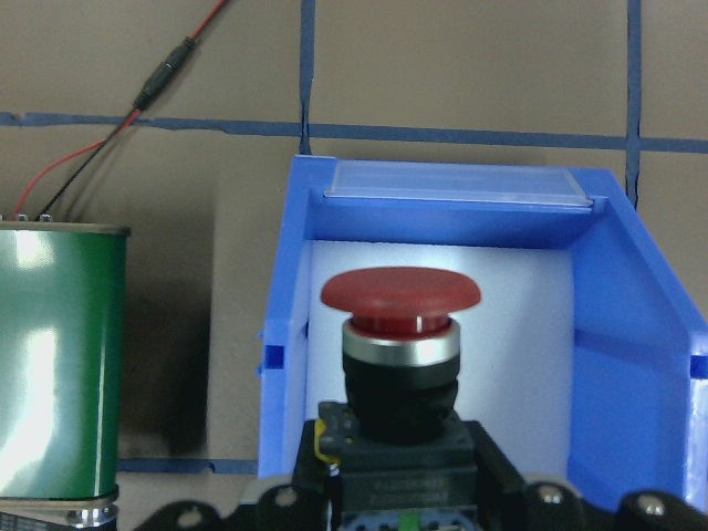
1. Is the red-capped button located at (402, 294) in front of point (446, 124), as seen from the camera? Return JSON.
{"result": true}
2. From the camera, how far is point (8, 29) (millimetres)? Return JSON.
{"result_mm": 360}
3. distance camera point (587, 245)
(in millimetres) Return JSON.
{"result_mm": 323}
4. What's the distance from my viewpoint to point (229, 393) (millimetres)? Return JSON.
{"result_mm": 362}
